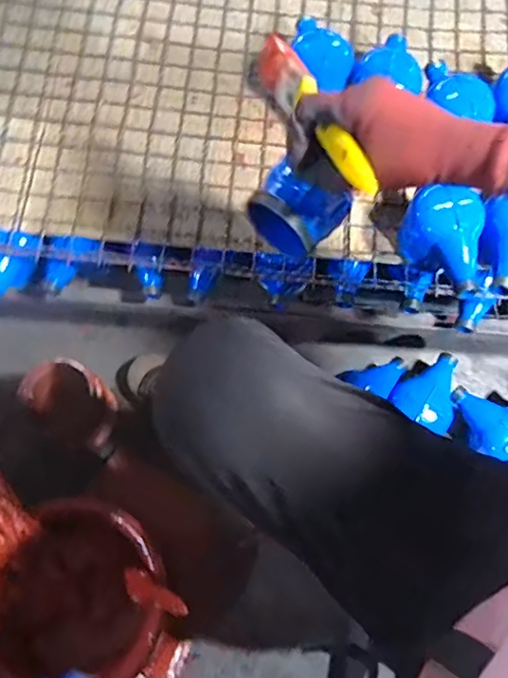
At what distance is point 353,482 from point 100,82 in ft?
2.09

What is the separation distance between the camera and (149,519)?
76.9 centimetres

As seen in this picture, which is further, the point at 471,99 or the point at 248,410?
the point at 471,99

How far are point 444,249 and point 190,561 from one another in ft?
1.66

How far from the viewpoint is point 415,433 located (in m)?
0.39

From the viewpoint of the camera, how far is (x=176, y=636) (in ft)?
2.38

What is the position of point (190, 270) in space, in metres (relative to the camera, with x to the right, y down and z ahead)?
(-0.075, -0.081, 0.683)

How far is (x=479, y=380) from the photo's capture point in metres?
0.84

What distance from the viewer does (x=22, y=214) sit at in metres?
0.69

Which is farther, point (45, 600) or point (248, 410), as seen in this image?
point (45, 600)

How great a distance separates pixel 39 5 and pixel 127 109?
209 millimetres

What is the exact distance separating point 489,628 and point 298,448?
15.6 cm

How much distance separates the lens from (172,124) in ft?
2.45

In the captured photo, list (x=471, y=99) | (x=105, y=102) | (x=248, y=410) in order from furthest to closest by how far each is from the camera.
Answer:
(x=105, y=102)
(x=471, y=99)
(x=248, y=410)

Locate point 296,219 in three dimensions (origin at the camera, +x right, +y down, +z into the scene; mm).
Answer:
(38, -107, 515)

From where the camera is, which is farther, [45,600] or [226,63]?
[226,63]

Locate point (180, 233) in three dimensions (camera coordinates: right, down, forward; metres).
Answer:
(-0.088, -0.126, 0.693)

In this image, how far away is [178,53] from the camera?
77.9cm

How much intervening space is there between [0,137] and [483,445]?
73.9cm

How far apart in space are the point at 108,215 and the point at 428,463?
490 millimetres

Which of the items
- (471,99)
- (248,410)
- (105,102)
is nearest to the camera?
(248,410)

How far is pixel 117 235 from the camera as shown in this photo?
0.69 metres

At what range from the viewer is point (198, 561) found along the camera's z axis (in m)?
0.77
